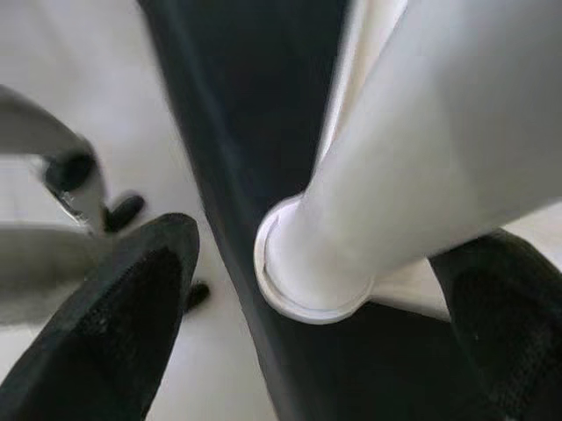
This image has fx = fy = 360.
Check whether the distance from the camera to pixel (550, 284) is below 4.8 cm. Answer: no
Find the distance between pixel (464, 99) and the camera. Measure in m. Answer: about 0.066 m
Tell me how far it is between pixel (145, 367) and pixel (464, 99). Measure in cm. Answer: about 8.1 cm
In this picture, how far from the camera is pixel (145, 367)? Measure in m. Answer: about 0.072 m
